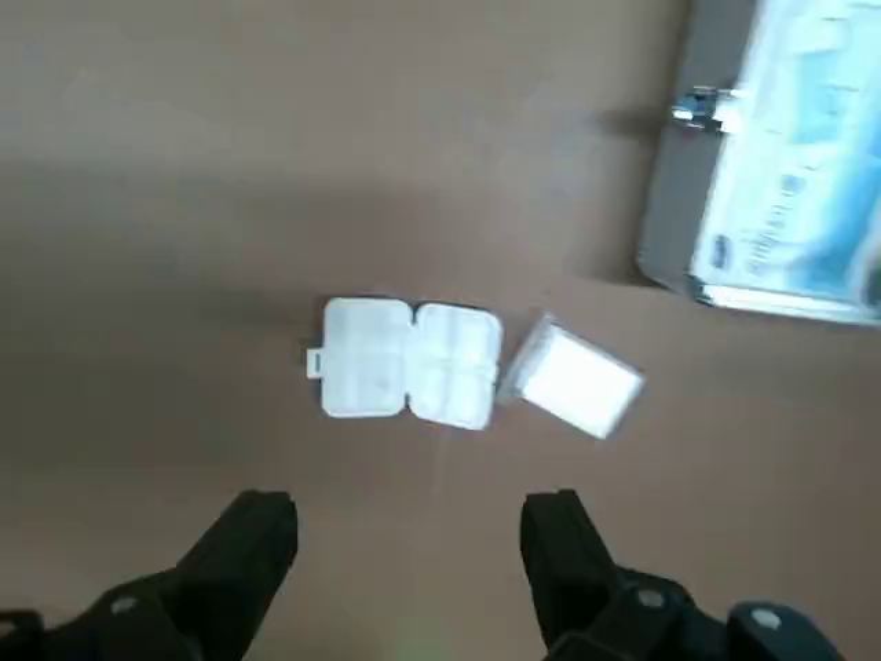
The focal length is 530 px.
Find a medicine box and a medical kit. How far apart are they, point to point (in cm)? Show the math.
Medicine box: at (364, 361), depth ≈ 48.4 cm
Medical kit: at (785, 179), depth ≈ 37.0 cm
Gap across the image ≈ 33.9 cm
Depth gap = 48.4 − 37.0 = 11.4 cm
Total distance = √(gap across the image² + depth gap²) = √(33.9² + 11.4²) = 35.8 cm
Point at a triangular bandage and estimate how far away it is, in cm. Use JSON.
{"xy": [582, 382], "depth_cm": 49.3}
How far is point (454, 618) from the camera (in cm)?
58.4
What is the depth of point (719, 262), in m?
0.385
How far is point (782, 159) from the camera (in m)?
0.366
